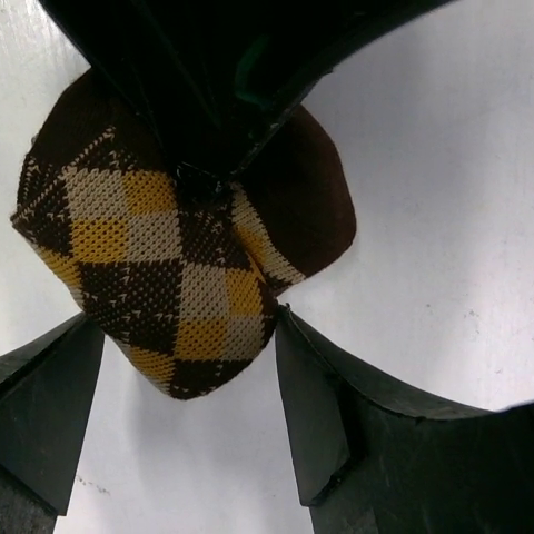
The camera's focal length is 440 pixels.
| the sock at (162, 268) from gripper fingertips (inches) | 1.4 |
